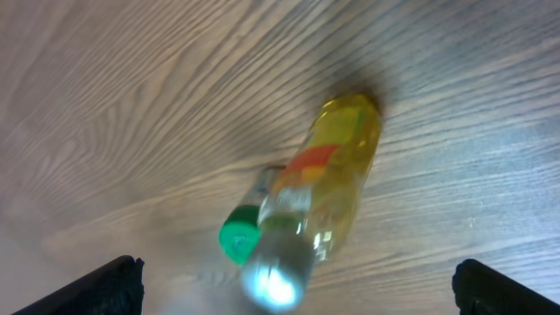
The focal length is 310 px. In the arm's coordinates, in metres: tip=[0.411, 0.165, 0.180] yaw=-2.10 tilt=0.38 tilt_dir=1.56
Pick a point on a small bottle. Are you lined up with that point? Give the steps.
Small bottle: at (307, 210)
Going straight down, the gripper lands at: (386, 74)
Gap right in the picture ≈ -0.018 m
Gap up in the picture ≈ -0.025 m
Picture right, in the arm's axes = (cos(yaw), sin(yaw)) = (cos(-2.10), sin(-2.10)) = (-0.505, -0.863)
Picture up, in the arm's axes = (-sin(yaw), cos(yaw)) = (0.863, -0.505)
Move = gap right · picture right + gap up · picture up = -0.018 · (-0.505, -0.863) + (-0.025) · (0.863, -0.505) = (-0.012, 0.028) m
Target = tip + move = (0.411, 0.165) + (-0.012, 0.028) = (0.399, 0.193) m
Length of the move = √((-0.012)² + 0.028²) = 0.030 m
Lined up (within 0.02 m)? 0.030 ≥ 0.02, so no
